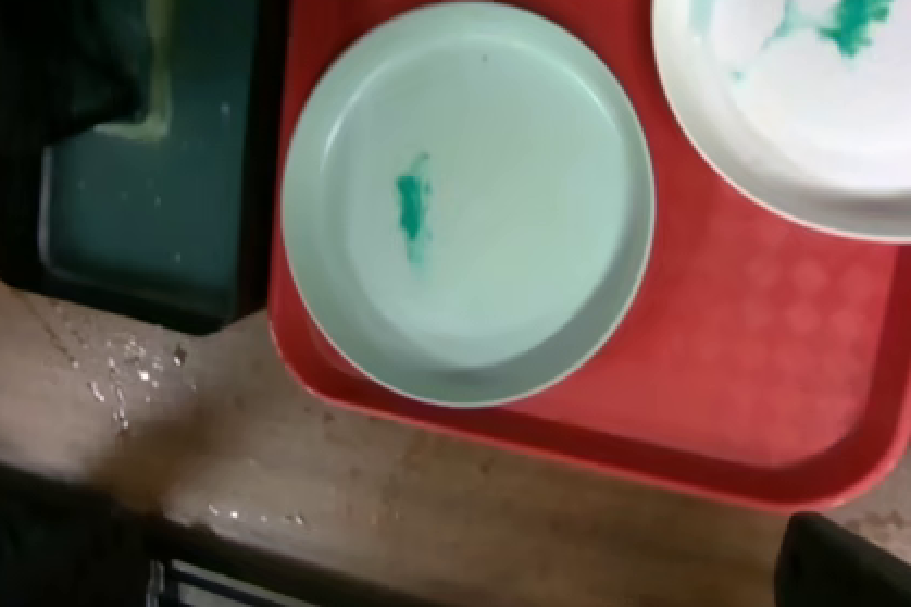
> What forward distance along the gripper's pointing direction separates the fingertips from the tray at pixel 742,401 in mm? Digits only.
190
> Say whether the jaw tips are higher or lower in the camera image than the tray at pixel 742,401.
lower
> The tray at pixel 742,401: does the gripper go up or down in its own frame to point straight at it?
down
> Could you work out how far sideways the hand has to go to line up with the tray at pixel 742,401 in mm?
right: 126
